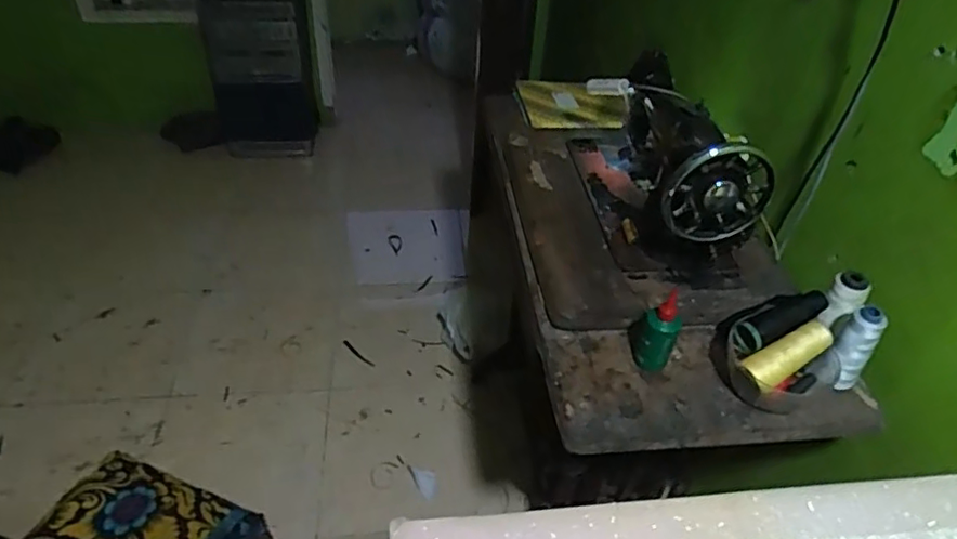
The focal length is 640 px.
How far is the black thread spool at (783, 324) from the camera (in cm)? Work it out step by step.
Edges: (732, 345), (822, 292)
Physical span: about 12.4 cm
Span in the image = sqrt((822 - 732)^2 + (345 - 292)^2) = 104 px
Distance = focal length * physical span / span in the image = 640 * 12.4 / 104 = 76.3 cm
